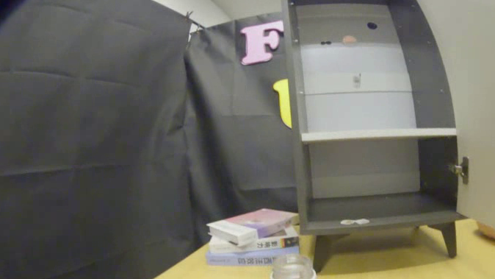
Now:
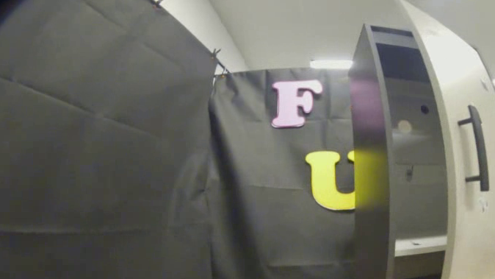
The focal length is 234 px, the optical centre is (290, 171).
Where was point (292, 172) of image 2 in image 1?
[261, 100]
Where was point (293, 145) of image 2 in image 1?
[262, 77]
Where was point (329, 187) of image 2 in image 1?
hidden
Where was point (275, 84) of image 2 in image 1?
[243, 29]
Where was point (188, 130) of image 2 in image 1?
[164, 79]
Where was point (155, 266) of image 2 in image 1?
[137, 195]
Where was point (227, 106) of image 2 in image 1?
[200, 54]
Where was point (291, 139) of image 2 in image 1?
[261, 72]
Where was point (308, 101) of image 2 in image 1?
[274, 38]
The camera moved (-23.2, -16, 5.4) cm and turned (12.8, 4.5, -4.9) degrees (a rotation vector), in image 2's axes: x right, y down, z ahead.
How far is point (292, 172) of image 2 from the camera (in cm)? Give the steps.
Match in image 1: (261, 100)
Lens distortion: too large to triangulate
Depth ~ 115.0 cm
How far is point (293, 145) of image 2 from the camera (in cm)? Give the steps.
Match in image 1: (262, 77)
Lens distortion: too large to triangulate
Depth ~ 120.9 cm
